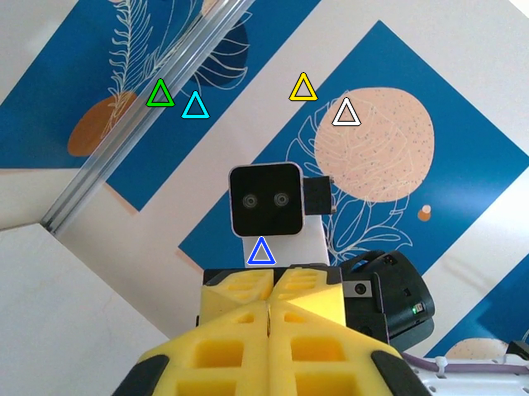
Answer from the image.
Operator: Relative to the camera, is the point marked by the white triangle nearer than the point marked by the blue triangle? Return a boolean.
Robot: false
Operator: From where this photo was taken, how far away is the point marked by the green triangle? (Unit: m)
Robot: 0.648
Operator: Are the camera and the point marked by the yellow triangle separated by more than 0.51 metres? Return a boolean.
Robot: true
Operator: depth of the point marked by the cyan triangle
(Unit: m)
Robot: 0.669
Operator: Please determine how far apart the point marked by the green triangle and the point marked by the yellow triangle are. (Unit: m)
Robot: 0.289
